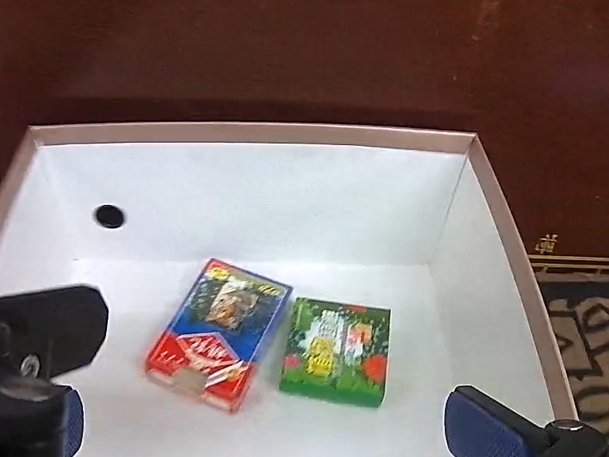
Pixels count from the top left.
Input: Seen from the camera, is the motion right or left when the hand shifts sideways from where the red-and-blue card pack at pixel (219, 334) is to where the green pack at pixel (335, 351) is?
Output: right
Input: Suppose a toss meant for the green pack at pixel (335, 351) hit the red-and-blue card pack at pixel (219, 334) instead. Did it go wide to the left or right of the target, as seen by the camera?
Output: left
